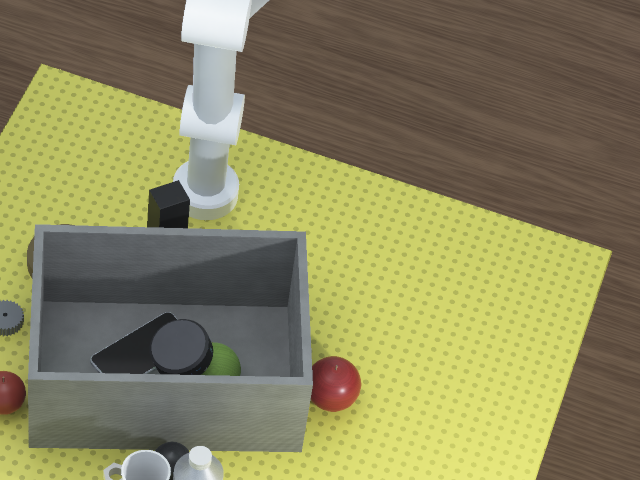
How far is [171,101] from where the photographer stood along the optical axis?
470.9 cm

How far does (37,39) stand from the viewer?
4.78 m

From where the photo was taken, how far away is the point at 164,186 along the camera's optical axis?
3.21m

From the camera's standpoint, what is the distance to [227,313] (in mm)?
3321

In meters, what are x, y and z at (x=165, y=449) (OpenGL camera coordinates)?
(-0.211, -0.286, -3.109)

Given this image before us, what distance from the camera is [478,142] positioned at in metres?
4.72

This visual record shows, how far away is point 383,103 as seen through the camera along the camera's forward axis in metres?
4.76

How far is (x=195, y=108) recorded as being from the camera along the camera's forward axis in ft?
10.68

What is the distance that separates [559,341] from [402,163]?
1364mm

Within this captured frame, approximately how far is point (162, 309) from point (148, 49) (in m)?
1.56

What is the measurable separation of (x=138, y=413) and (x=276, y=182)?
536 mm

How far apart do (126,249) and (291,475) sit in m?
0.39

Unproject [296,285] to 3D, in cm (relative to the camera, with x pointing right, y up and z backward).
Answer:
(-3.3, -6.4, -320.2)

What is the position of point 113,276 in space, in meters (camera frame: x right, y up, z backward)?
(-0.296, -0.052, -3.260)

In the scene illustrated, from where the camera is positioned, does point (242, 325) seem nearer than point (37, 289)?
No

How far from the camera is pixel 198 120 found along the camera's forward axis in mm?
3269

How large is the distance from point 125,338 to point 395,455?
16.65 inches

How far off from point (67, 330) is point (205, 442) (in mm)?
279

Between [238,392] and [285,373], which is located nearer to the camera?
[238,392]

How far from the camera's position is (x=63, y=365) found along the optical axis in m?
3.24

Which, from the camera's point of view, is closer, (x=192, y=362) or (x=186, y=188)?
(x=192, y=362)
